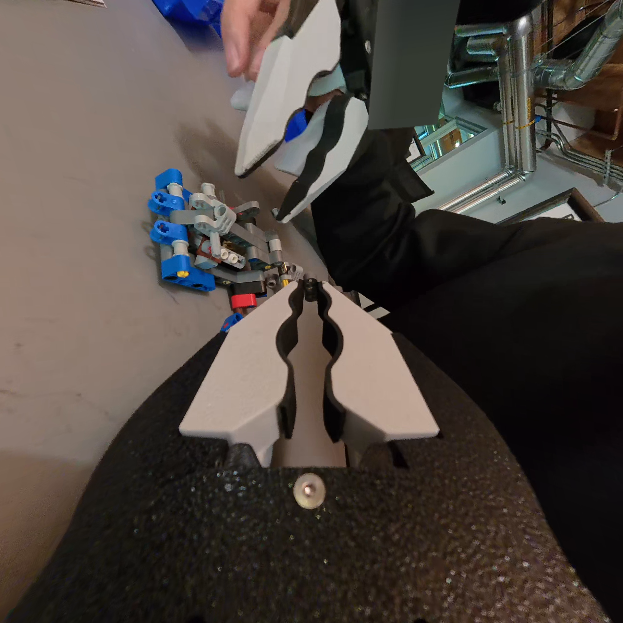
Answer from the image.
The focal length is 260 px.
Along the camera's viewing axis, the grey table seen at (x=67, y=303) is 9.4 cm out.
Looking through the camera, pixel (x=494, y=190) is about 331.2 cm away.
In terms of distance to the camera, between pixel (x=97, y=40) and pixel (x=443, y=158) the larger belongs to pixel (x=443, y=158).
